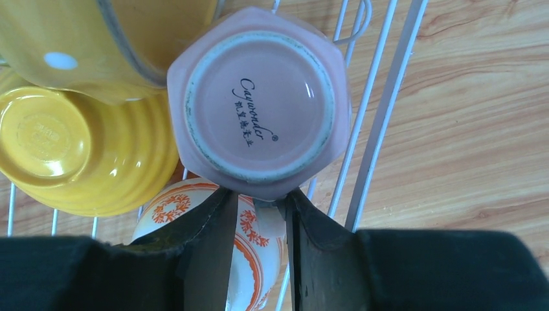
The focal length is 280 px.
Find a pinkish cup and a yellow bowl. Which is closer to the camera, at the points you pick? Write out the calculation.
Pinkish cup: pixel (257, 85), depth ≈ 9.2 cm
Yellow bowl: pixel (88, 151), depth ≈ 14.8 cm
Depths: 9.2 < 14.8
Answer: pinkish cup
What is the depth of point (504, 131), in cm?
23.0
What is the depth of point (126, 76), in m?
0.09
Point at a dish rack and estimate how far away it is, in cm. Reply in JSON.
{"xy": [357, 191], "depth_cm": 23.5}
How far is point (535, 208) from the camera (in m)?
0.24
